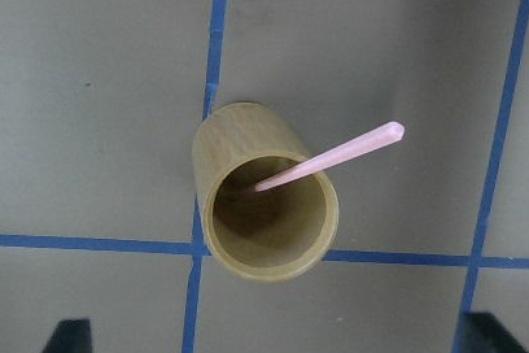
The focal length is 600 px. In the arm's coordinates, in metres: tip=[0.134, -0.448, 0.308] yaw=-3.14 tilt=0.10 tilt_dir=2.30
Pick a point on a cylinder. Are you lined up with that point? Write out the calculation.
Cylinder: at (266, 212)
Spot straight below the gripper: (226, 153)
Error right in the image ≈ 0.033 m
Error up in the image ≈ -0.061 m
Image right, in the arm's axes = (cos(yaw), sin(yaw)) = (cos(-3.14), sin(-3.14)) = (-1.000, -0.002)
Image up, in the arm's axes = (-sin(yaw), cos(yaw)) = (0.002, -1.000)
Move = error right * image right + error up * image up = 0.033 * (-1.000, -0.002) + (-0.061) * (0.002, -1.000) = (-0.033, 0.061) m
New position = tip + move = (0.134, -0.448) + (-0.033, 0.061) = (0.101, -0.387) m
Distance to move = sqrt((-0.033)^2 + 0.061^2) = 0.069 m
Lined up (within 0.02 m)? 0.069 >= 0.02, so no
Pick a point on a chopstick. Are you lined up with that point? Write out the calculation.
Chopstick: at (328, 157)
Spot straight below the gripper: (226, 153)
Error right in the image ≈ 0.050 m
Error up in the image ≈ 0.008 m
Image right, in the arm's axes = (cos(yaw), sin(yaw)) = (cos(-3.14), sin(-3.14)) = (-1.000, -0.002)
Image up, in the arm's axes = (-sin(yaw), cos(yaw)) = (0.002, -1.000)
Move = error right * image right + error up * image up = 0.050 * (-1.000, -0.002) + 0.008 * (0.002, -1.000) = (-0.050, -0.008) m
New position = tip + move = (0.134, -0.448) + (-0.050, -0.008) = (0.084, -0.456) m
Distance to move = sqrt((-0.050)^2 + (-0.008)^2) = 0.051 m
Lined up (within 0.02 m)? 0.051 >= 0.02, so no
